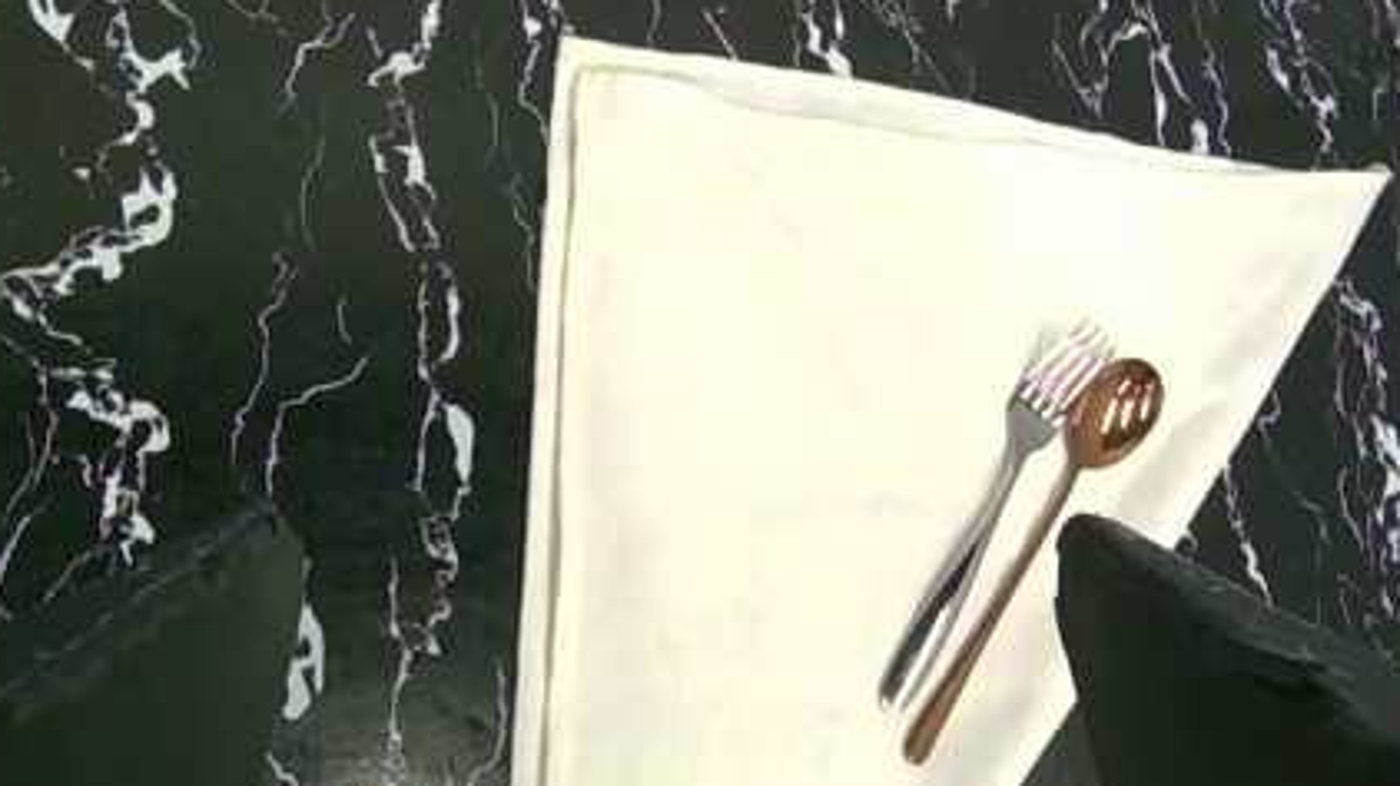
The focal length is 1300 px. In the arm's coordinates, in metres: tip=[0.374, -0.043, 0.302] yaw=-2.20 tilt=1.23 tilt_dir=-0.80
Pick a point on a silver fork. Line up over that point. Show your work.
Silver fork: at (1053, 383)
Going straight down, the gripper lands at: (273, 702)
Error right in the picture ≈ 0.314 m
Error up in the picture ≈ 0.150 m
Picture right, in the arm's axes = (cos(yaw), sin(yaw)) = (cos(-2.20), sin(-2.20)) = (-0.589, -0.808)
Picture up, in the arm's axes = (-sin(yaw), cos(yaw)) = (0.808, -0.589)
Move = error right · picture right + error up · picture up = 0.314 · (-0.589, -0.808) + 0.150 · (0.808, -0.589) = (-0.064, -0.342) m
New position = tip + move = (0.374, -0.043) + (-0.064, -0.342) = (0.310, -0.385) m
Distance to move = √((-0.064)² + (-0.342)²) = 0.348 m
Already lined up (within 0.02 m)? 0.348 ≥ 0.02, so no
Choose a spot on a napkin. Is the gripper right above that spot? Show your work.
Napkin: at (811, 273)
Going straight down, the gripper lands at: (273, 702)
Error right in the picture ≈ 0.191 m
Error up in the picture ≈ 0.178 m
Picture right, in the arm's axes = (cos(yaw), sin(yaw)) = (cos(-2.20), sin(-2.20)) = (-0.589, -0.808)
Picture up, in the arm's axes = (-sin(yaw), cos(yaw)) = (0.808, -0.589)
Move = error right · picture right + error up · picture up = 0.191 · (-0.589, -0.808) + 0.178 · (0.808, -0.589) = (0.031, -0.259) m
New position = tip + move = (0.374, -0.043) + (0.031, -0.259) = (0.405, -0.302) m
Distance to move = √(0.031² + (-0.259)²) = 0.261 m
Lined up (within 0.02 m)? 0.261 ≥ 0.02, so no
